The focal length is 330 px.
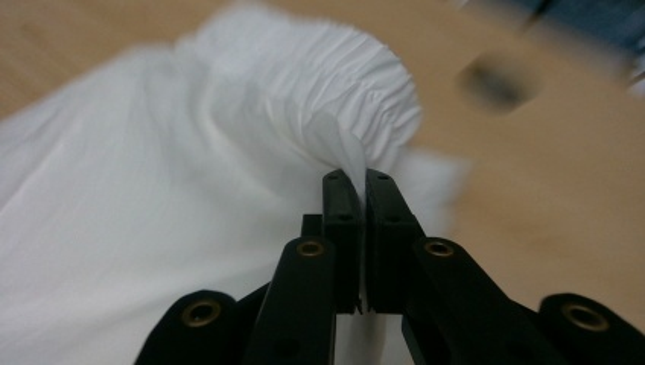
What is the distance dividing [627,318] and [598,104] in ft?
0.496

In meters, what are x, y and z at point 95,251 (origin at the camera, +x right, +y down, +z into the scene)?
(-0.094, 0.029, 0.135)

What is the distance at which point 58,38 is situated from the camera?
0.686 ft

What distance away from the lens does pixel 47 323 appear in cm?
13.1

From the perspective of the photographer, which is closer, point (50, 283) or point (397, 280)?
point (397, 280)

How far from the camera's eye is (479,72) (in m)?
0.239

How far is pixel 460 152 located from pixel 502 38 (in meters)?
0.128

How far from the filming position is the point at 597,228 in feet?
0.605

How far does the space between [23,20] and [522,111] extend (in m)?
0.334

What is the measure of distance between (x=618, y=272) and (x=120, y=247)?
243 millimetres

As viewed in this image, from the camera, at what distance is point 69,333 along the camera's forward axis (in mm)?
130

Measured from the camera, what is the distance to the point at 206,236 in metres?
0.144

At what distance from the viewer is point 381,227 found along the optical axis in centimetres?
7.7

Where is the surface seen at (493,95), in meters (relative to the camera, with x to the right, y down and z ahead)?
(0.120, -0.061, 0.229)

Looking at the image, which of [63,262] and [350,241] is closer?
[350,241]

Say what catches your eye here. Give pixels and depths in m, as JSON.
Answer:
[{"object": "cloth", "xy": [228, 228], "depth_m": 0.147}]

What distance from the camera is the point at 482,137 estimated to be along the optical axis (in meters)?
0.208

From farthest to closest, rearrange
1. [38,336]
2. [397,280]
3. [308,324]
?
[38,336] → [397,280] → [308,324]
